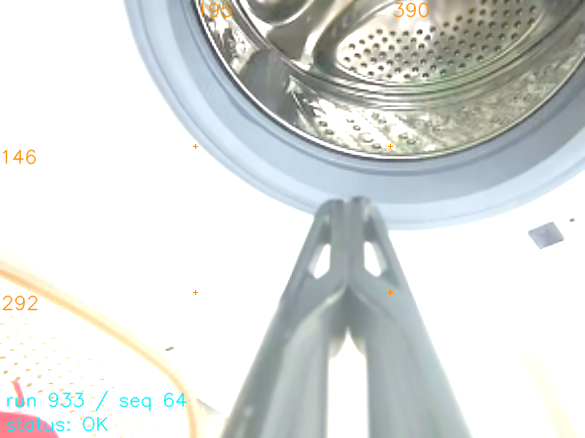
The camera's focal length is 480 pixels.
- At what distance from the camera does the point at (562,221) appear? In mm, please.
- roughly 347 mm
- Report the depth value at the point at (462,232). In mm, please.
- roughly 378 mm
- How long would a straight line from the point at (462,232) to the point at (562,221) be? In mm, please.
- roughly 76 mm
